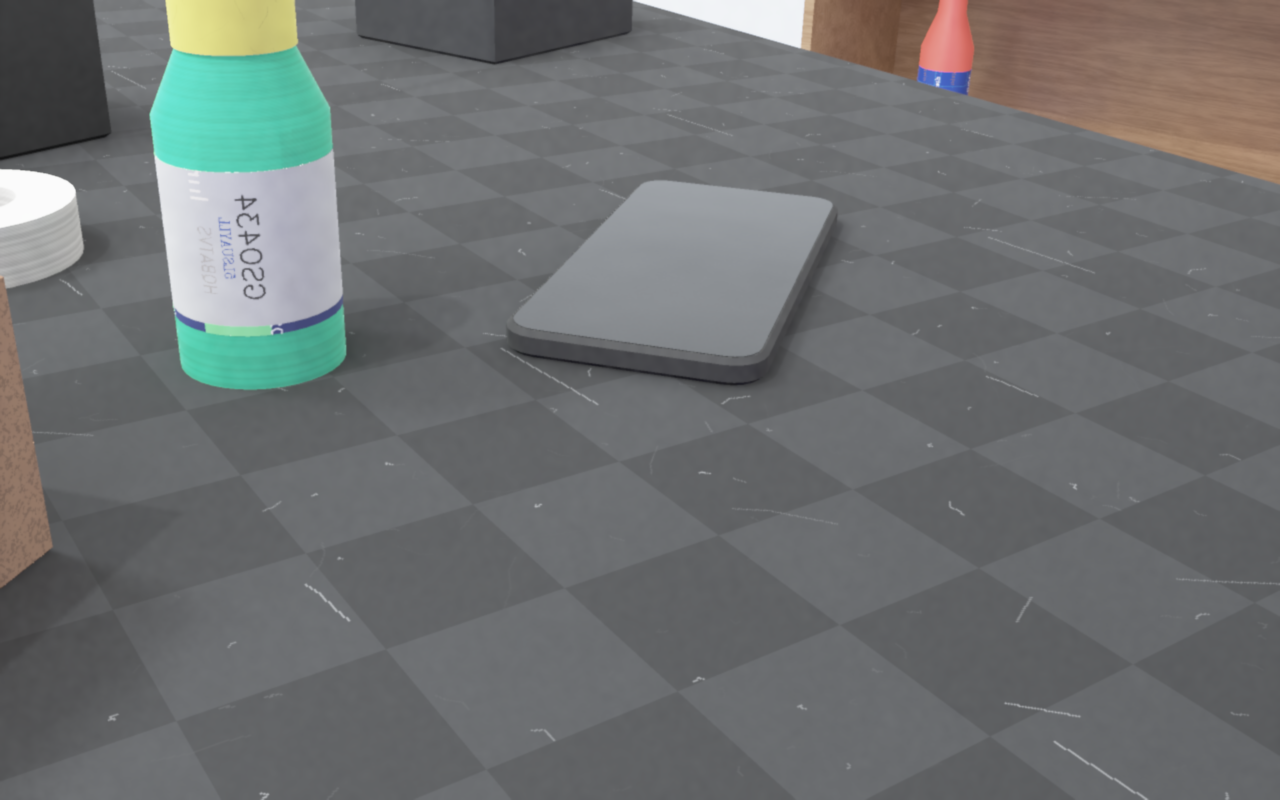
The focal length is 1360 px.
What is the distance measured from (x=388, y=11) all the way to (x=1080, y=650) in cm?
59.0

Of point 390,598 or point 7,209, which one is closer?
point 390,598

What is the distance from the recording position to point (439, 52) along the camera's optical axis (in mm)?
732

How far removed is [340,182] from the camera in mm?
518

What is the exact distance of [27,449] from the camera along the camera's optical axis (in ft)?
0.882

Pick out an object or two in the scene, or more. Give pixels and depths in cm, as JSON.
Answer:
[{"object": "phone", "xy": [681, 284], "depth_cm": 40.9}]

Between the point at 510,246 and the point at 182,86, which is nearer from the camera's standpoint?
the point at 182,86

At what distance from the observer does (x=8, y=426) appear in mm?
262

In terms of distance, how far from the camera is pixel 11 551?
10.57 inches

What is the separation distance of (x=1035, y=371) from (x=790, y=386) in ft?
0.234

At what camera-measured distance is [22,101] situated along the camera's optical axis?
1.730 feet

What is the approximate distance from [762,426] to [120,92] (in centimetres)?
42.5

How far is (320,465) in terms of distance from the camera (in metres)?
0.317

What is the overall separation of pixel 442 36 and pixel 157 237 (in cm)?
30.9

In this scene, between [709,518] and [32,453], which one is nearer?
[32,453]

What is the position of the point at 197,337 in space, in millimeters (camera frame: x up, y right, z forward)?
(16, -114, 350)

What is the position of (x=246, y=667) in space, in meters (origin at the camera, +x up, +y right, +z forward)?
(-0.049, -0.072, 0.248)

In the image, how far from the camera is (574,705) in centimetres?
24.2
